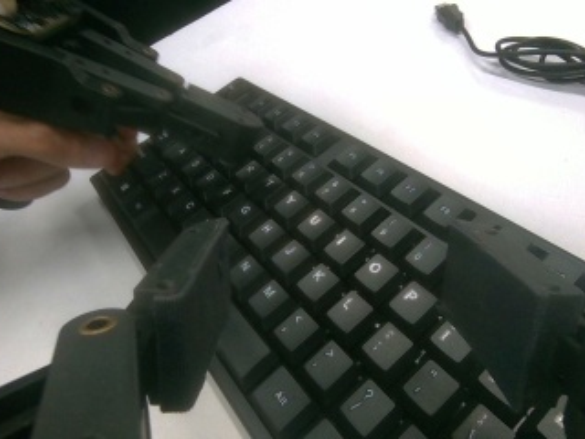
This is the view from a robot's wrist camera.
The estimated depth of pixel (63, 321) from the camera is 21.1cm.
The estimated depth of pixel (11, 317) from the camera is 22.2cm.
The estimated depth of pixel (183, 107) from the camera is 18.5cm.
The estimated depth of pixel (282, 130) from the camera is 23.4cm.
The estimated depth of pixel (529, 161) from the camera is 20.0cm.
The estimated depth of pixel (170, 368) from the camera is 7.1cm.
